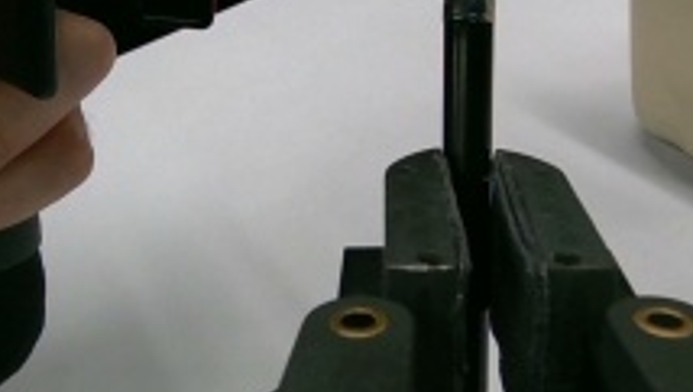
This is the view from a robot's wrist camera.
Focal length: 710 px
The depth of the point at (438,137) is 13.5 inches.
The z-distance from the camera to the point at (276,1) is 20.5 inches.
The range from the camera to the point at (584,238) is 3.0 inches.
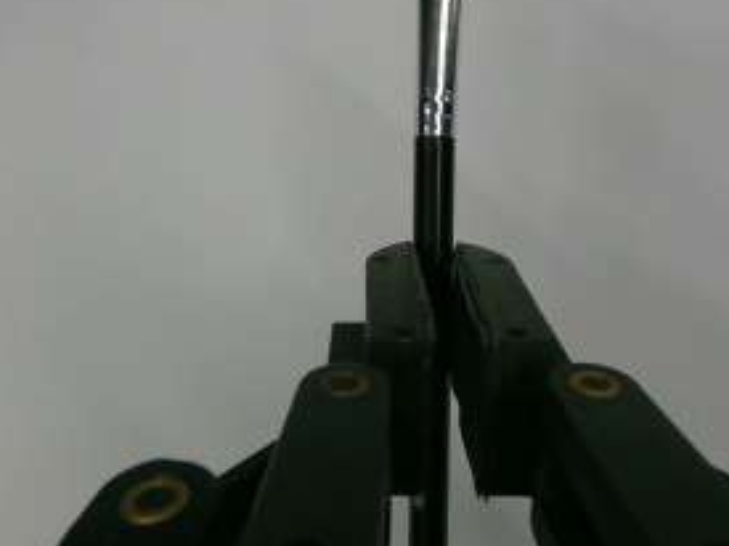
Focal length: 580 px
The depth of the point at (552,46) is 7.1 inches.
The z-distance from the camera to the point at (141,457) is 6.4 inches.
The range from the camera to the point at (287,218) is 6.9 inches.
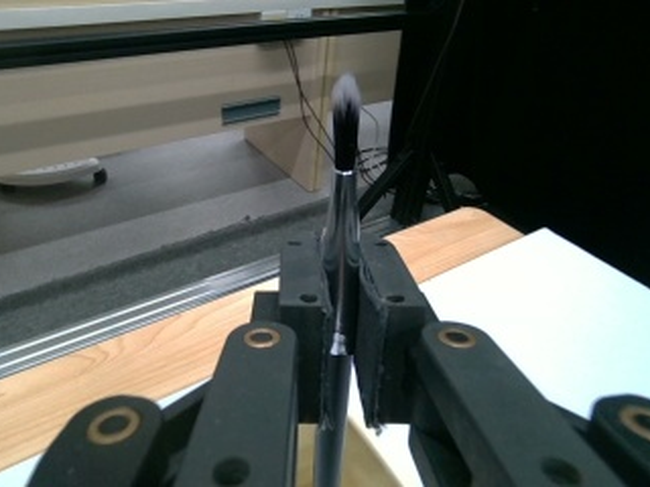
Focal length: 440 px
The depth of the point at (423,435) is 3.0 inches.
The z-distance from the camera to the point at (393,43) is 63.2 inches.
The range from the camera to the point at (104,25) is 36.0 inches.
